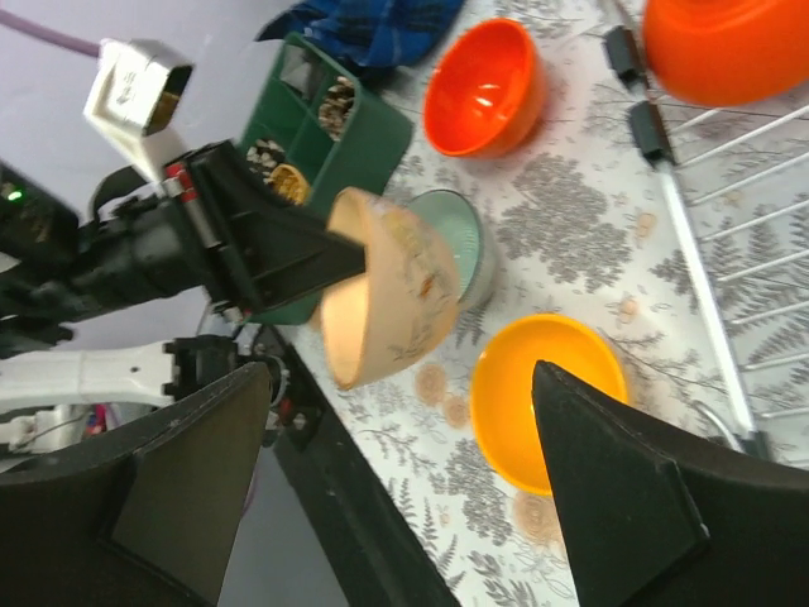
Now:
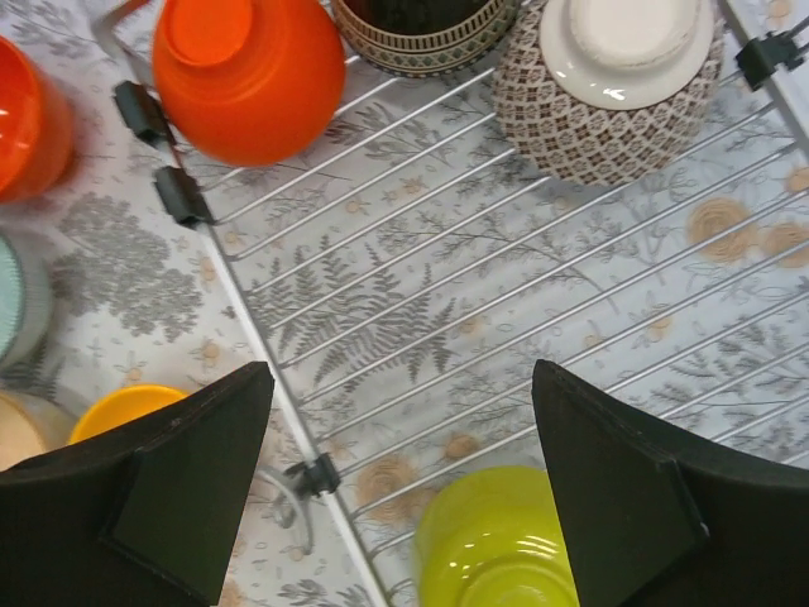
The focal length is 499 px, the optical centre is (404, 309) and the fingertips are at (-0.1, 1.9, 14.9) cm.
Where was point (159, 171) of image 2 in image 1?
[635, 106]
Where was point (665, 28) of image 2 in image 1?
out of view
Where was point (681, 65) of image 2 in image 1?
out of view
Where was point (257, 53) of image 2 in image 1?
out of view
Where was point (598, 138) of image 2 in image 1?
out of view
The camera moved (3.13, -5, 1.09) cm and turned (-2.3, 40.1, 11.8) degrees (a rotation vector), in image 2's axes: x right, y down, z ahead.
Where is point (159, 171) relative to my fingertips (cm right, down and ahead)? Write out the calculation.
In image 1: (635, 106)
Lens distortion: small
Corrected for the turn = (635, 106) rotated by (2.3, -40.1, -11.8) degrees = (223, 83)
Shift in y = 83 − 171 = -88 px
Pixels from centre = 83 − 309 = -226 px
Depth = (focal length × move down − pixels from centre × move ahead) ÷ shift = (499 × (-5) − (-226) × 1.09) ÷ (-88) = (-2495 − (-246.34)) ÷ (-88) = -2248.66 ÷ (-88) = 25.6 cm
Right of the camera = (x − centre x) × depth ÷ focal length = (159 − 404) × 25.6 ÷ 499 = -12.6 cm
Down from the camera = (y − centre y) × depth ÷ focal length = (171 − 309) × 25.6 ÷ 499 = -7.1 cm
Offset = (right, down, depth) − fingertips = (-12.6, -7.1, 25.6) − (-0.1, 1.9, 14.9) = (-12.5, -9.0, 10.7) cm
Between the fingers? no
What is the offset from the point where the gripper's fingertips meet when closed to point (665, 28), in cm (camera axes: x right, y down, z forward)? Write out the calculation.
In image 1: out of view, so can't triangulate
Depth ≈ 20.6 cm
Right of the camera ≈ 10.9 cm
Down from the camera ≈ -11.8 cm
Offset = (right, down, depth) − fingertips = (10.9, -11.8, 20.6) − (-0.1, 1.9, 14.9) = (11.0, -13.7, 5.7) cm
Between the fingers? no
